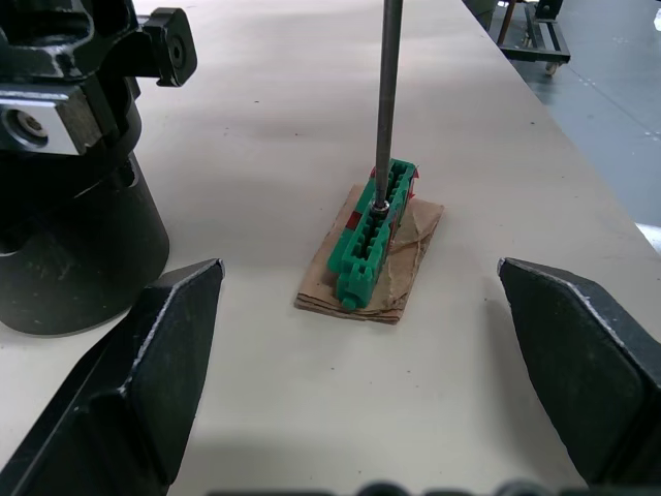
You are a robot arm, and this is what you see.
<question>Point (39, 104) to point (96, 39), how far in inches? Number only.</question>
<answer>0.6</answer>
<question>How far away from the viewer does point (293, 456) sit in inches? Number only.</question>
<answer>3.1</answer>
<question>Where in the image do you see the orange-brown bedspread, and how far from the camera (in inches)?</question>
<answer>no orange-brown bedspread in view</answer>
